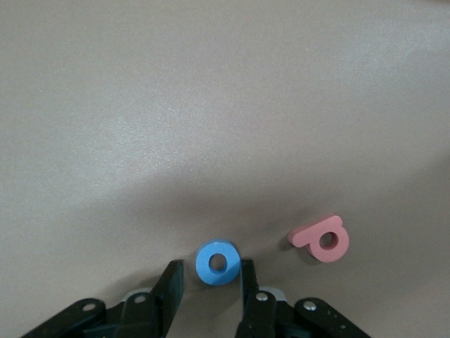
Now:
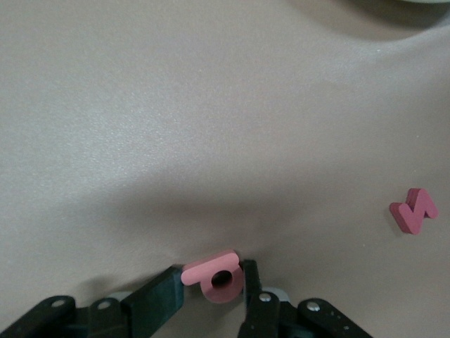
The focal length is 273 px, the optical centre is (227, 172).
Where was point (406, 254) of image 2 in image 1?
out of view
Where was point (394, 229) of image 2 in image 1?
out of view
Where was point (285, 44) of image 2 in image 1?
[380, 13]
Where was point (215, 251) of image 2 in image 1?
[330, 212]
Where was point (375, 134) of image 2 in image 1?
out of view
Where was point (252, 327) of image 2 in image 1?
on the gripper
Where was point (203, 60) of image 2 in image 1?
[307, 36]
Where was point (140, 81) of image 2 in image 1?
[254, 60]
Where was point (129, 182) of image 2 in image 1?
[251, 152]
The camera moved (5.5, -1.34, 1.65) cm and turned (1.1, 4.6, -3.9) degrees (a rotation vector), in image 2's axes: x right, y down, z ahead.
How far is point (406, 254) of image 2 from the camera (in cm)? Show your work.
In image 1: out of view, so can't triangulate
Depth ~ 17.8 cm
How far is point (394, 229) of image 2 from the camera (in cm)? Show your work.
In image 1: out of view, so can't triangulate
Depth ~ 17.7 cm
